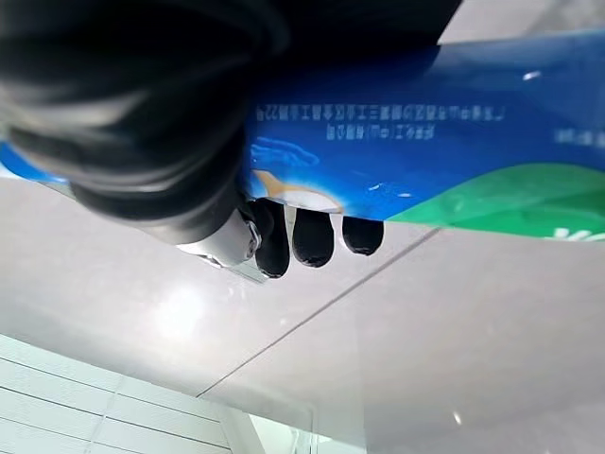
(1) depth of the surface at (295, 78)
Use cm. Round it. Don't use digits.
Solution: seven centimetres
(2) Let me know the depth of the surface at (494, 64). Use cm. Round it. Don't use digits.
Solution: six centimetres
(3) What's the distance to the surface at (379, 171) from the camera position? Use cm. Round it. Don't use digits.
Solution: seven centimetres
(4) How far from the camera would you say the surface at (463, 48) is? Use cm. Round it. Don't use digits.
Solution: seven centimetres
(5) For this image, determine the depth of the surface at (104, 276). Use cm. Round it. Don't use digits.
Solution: eighty-eight centimetres
